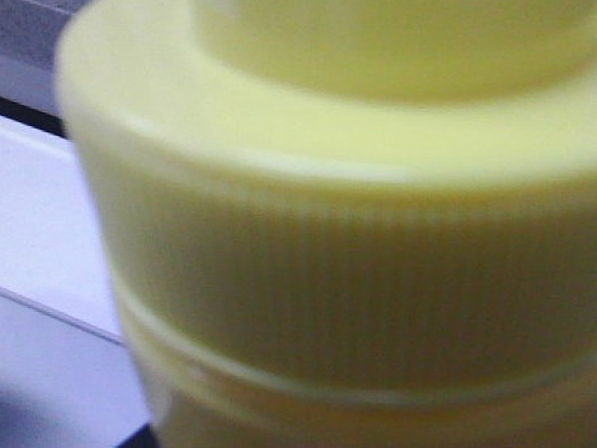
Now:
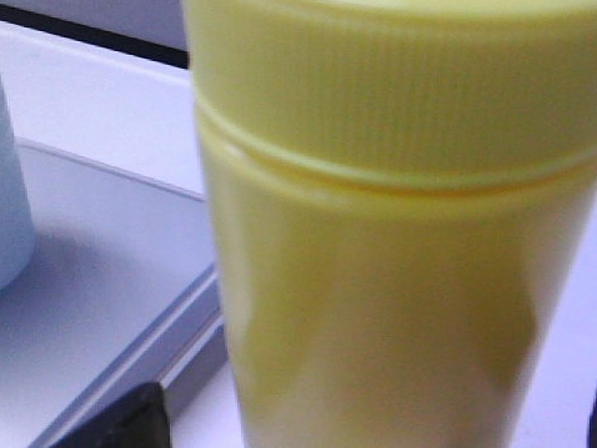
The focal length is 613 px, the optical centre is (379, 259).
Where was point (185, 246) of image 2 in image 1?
[121, 406]
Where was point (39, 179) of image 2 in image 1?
out of view
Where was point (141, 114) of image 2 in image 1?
[89, 216]
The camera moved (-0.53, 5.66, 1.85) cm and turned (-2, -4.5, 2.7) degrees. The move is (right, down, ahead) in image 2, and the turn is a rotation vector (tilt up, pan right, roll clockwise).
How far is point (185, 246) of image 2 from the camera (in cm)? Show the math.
Same point in image 1: (121, 406)
Lens distortion: small
Without the rotation = (121, 406) rotated by (2, 4.5, -2.7) degrees = (184, 390)
Parallax in y = 390 − 246 = 144 px
Pixels from centre = 390 − 259 = 131 px
Depth = (focal length × move down − pixels from centre × move ahead) / parallax = (613 × 5.66 − 131 × 1.85) / 144 = (3469.58 − 242.35) / 144 = 3227.23 / 144 = 22.4 cm
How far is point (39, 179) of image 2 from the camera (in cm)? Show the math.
Same point in image 1: out of view, so can't triangulate
Depth ≈ 25.5 cm
